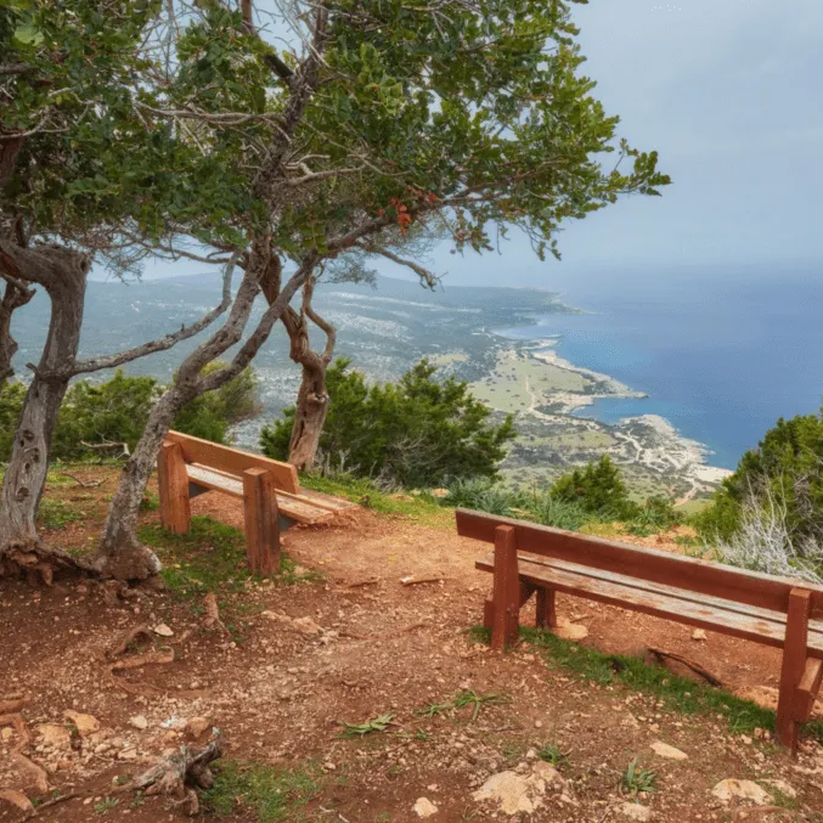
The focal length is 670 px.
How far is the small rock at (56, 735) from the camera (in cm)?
315.0
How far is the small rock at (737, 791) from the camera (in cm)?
307.6
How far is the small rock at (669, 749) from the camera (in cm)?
334.0
